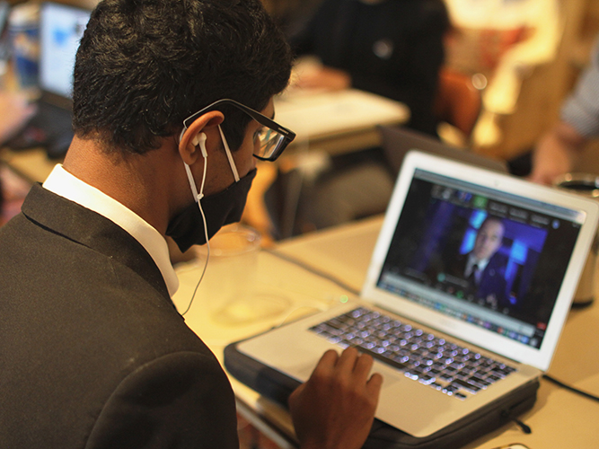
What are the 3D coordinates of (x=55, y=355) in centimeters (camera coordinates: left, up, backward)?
(23, -12, -57)

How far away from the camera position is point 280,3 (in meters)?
5.36

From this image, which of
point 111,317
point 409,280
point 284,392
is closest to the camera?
point 111,317

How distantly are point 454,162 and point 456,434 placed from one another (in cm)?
46

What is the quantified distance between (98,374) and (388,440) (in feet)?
1.23

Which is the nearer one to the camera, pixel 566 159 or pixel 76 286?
pixel 76 286

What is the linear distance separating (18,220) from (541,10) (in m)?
4.05

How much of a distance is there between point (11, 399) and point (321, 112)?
189cm

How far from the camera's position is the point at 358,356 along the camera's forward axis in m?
0.84

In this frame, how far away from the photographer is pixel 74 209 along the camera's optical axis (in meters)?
0.64

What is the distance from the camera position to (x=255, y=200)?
9.78 feet

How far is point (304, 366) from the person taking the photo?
34.5 inches

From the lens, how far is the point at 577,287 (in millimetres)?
1081

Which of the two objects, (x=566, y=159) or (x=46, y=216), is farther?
(x=566, y=159)

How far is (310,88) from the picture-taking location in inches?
101

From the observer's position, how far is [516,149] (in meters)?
3.33

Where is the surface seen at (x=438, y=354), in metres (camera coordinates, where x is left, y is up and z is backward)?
(-0.21, -0.19, -0.90)

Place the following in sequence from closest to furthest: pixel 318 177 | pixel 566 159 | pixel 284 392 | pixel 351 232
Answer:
pixel 284 392 < pixel 351 232 < pixel 566 159 < pixel 318 177

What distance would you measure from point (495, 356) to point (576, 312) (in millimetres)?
292

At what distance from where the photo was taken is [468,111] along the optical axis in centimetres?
230

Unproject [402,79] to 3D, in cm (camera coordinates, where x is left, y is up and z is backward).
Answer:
(-46, 65, -271)

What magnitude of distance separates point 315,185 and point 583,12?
2.69 m
